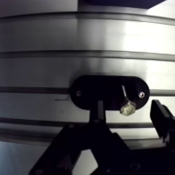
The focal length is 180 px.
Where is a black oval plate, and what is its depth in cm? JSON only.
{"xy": [108, 92], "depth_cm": 22.7}
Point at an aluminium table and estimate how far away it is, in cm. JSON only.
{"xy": [40, 65], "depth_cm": 22.7}
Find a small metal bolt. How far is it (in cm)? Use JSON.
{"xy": [126, 103], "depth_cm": 18.9}
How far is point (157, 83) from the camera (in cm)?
23.6
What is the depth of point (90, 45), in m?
0.22
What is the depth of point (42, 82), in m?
0.23
